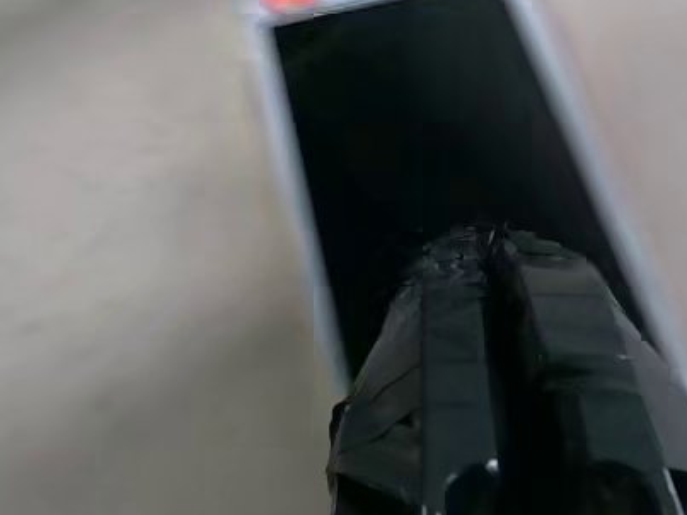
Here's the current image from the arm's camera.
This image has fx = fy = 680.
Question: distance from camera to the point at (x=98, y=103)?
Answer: ~14.0 cm

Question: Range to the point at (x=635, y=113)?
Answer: ~12.6 cm

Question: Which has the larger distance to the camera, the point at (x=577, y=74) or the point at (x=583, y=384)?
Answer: the point at (x=577, y=74)

